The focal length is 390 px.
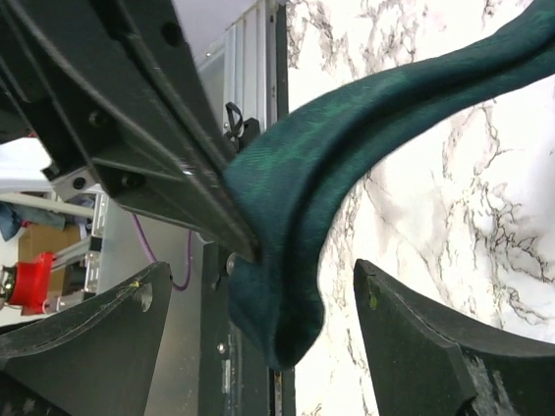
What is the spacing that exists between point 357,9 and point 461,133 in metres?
0.20

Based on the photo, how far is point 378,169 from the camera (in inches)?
13.91

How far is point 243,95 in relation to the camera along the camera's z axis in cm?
54.2

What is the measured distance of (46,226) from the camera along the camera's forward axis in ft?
6.57

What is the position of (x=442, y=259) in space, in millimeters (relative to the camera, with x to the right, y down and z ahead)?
(126, 39, 293)

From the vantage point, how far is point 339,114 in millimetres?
111

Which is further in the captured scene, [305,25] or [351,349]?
[305,25]

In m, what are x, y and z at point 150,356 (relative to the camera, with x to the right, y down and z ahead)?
(-0.040, 0.047, 0.121)

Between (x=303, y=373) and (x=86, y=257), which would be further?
(x=86, y=257)

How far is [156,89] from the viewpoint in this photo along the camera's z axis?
0.431 ft

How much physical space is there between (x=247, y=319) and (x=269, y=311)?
15 millimetres

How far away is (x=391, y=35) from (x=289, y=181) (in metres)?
0.33

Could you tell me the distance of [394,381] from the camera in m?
0.10

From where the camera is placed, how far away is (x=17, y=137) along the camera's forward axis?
255mm

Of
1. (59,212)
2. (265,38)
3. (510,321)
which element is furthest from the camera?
(59,212)

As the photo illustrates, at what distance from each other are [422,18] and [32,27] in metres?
0.34

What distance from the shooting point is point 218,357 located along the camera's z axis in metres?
0.45
